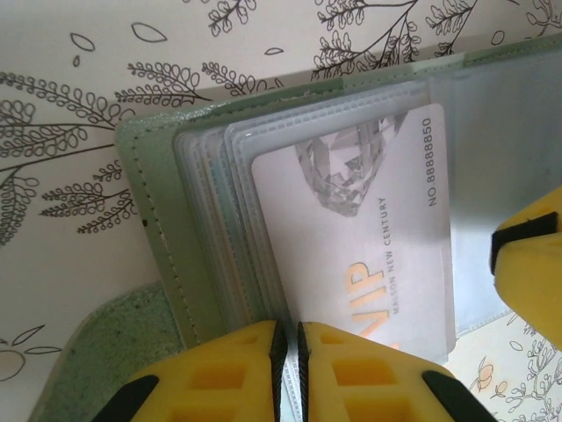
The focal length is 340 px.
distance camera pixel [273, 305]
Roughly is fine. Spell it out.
nine centimetres

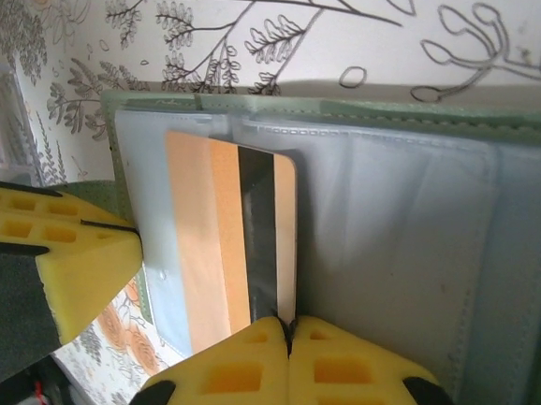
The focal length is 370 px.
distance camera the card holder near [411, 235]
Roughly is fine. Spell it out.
seven centimetres

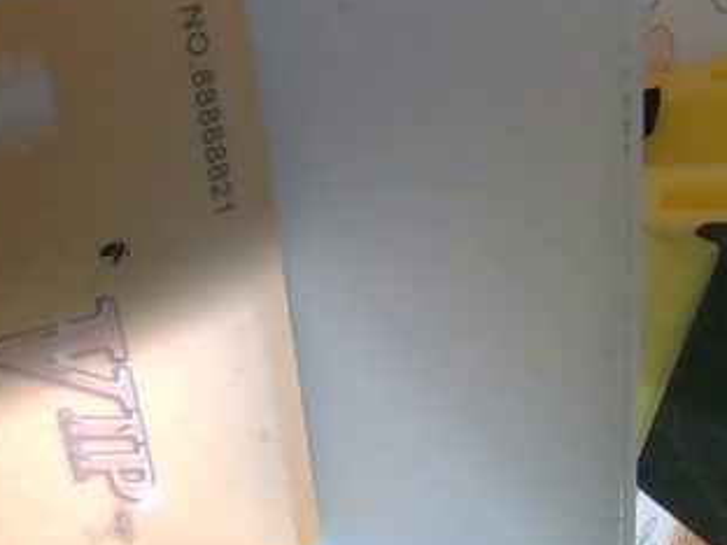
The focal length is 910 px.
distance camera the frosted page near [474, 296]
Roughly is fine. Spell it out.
nine centimetres

